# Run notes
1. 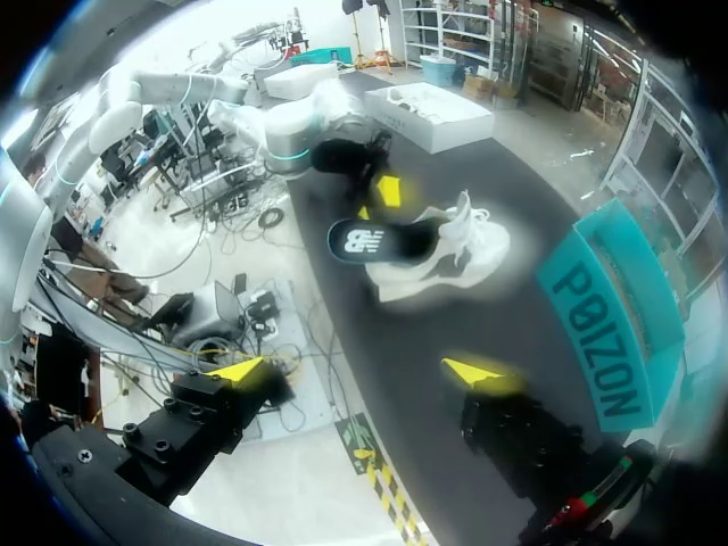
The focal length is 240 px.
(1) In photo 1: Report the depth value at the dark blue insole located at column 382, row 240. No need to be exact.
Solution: 30 cm
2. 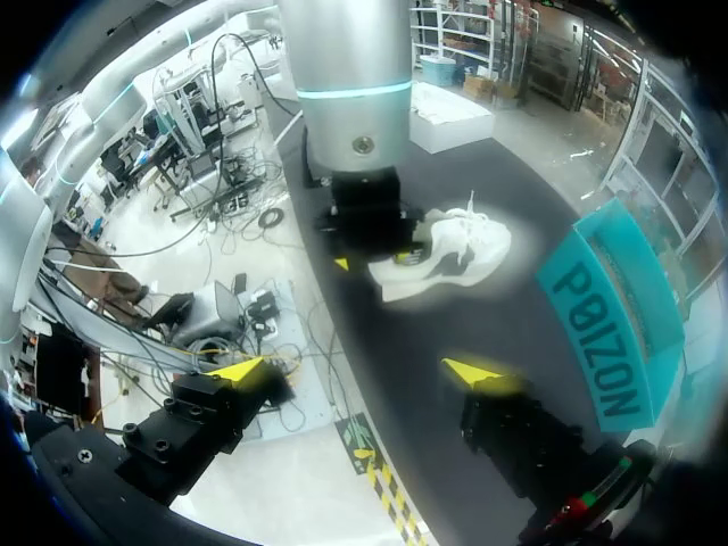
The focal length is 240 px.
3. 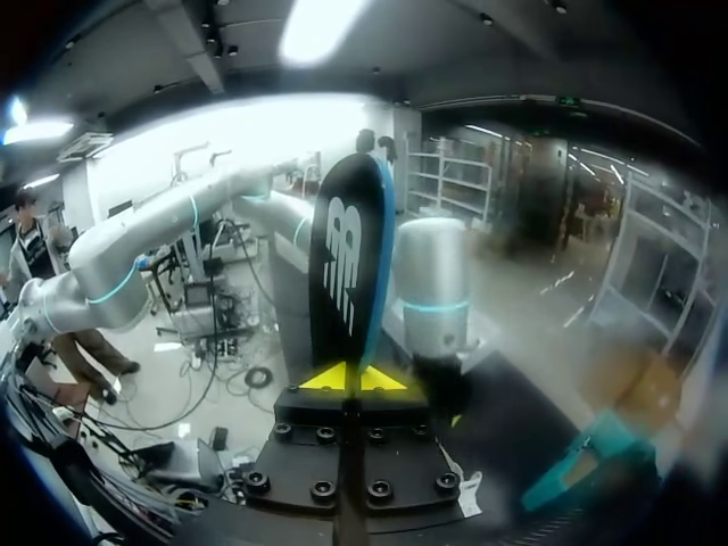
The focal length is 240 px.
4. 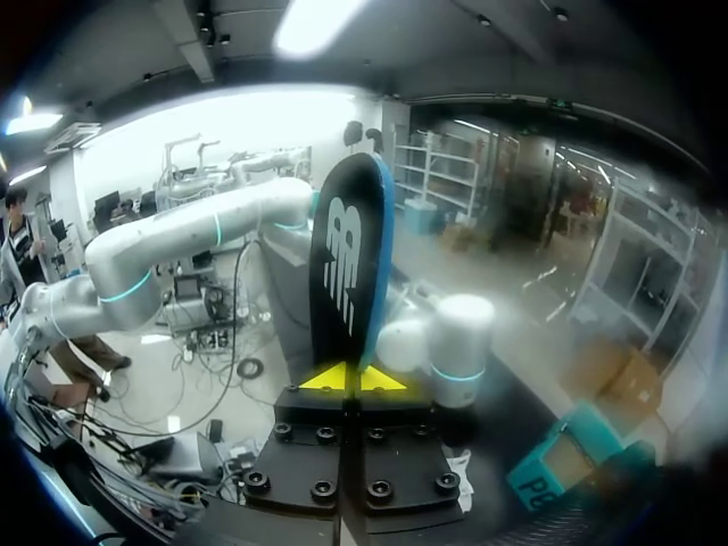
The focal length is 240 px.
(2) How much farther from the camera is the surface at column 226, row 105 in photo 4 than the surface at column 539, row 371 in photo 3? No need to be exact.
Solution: 145 cm
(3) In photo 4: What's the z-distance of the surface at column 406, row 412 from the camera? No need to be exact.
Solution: 7 cm
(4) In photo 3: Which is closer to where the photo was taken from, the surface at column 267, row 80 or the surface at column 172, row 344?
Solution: the surface at column 172, row 344
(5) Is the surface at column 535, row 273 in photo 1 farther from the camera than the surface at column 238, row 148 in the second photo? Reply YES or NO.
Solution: NO
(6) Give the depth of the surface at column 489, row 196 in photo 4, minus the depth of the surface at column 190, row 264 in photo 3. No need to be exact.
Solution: 127 cm
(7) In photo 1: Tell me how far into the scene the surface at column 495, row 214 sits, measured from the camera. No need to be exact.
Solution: 48 cm
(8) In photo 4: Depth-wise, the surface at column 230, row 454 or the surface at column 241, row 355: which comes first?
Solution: the surface at column 230, row 454
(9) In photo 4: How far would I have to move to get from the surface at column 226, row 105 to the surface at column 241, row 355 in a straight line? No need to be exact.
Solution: 397 cm
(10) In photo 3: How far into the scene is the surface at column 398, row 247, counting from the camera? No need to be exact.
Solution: 33 cm
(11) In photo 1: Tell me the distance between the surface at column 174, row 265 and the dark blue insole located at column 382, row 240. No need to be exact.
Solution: 203 cm
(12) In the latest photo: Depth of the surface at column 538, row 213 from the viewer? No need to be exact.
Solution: 387 cm
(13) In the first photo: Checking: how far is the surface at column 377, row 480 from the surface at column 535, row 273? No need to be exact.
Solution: 104 cm
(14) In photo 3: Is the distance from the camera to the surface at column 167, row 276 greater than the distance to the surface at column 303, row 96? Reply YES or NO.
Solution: NO
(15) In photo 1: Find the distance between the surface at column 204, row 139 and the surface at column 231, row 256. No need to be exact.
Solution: 139 cm
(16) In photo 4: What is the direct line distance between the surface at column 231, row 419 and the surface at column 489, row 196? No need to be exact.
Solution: 392 cm
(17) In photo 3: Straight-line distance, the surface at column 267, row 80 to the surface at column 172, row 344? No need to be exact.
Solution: 435 cm
